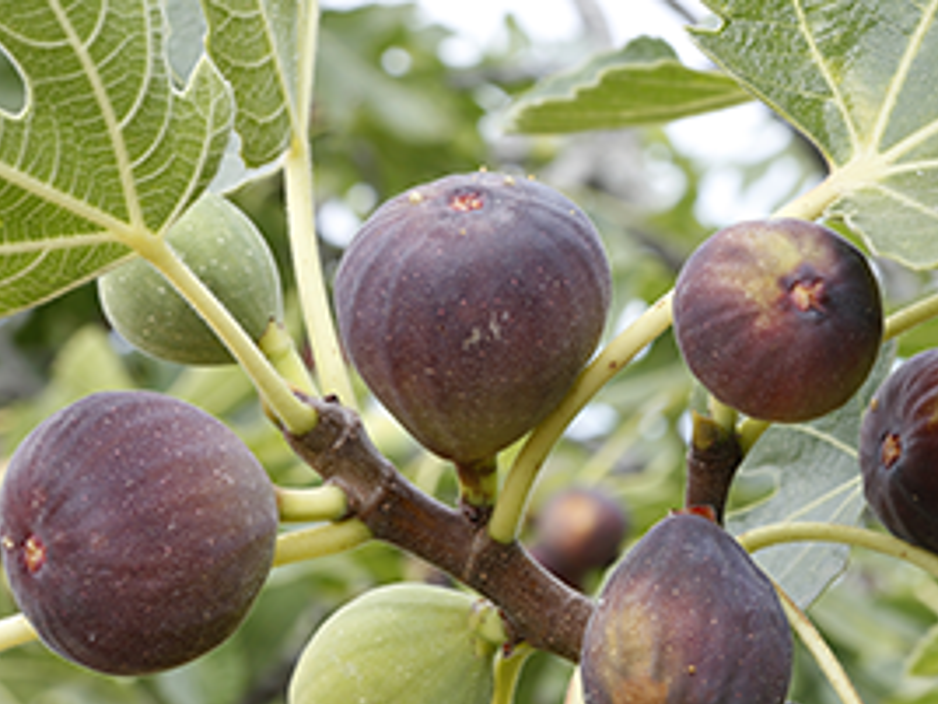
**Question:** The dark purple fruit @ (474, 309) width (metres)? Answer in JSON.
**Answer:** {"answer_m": 0.048}

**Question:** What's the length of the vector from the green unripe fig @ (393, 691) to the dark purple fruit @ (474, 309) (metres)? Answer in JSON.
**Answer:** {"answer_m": 0.089}

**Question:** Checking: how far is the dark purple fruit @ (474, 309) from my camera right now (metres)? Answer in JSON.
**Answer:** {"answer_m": 0.375}

